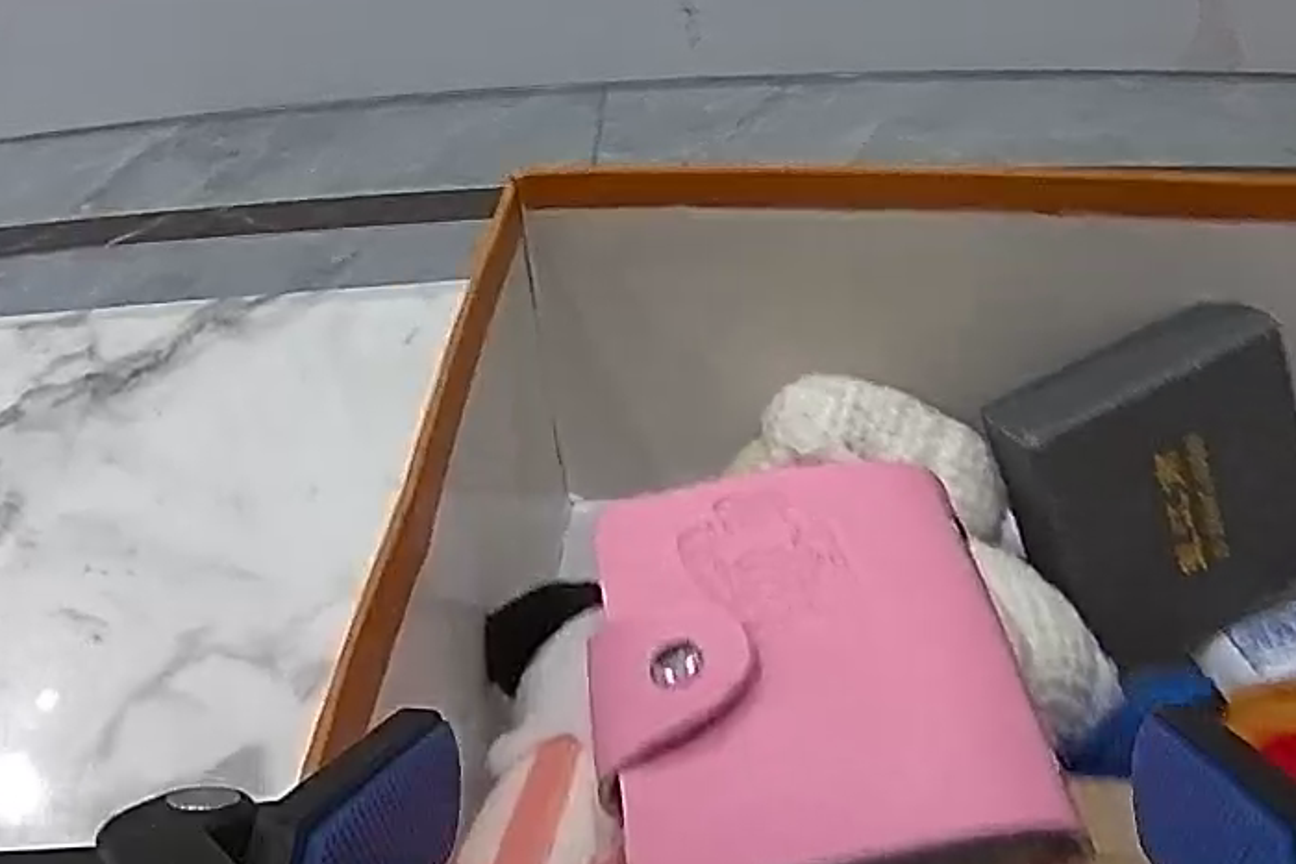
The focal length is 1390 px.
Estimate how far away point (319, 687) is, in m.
0.360
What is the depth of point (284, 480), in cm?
42.2
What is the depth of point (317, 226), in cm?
126.3
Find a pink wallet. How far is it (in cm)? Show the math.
Pixel: (821, 740)
Opposite edges: (602, 764), (1008, 648)
Apparent size = sqrt((1008 - 602)^2 + (764 - 648)^2) = 422 px
True size ≈ 7.4 cm
Depth = focal length * true size / apparent size = 1390 * 7.4 / 422 = 24.4 cm
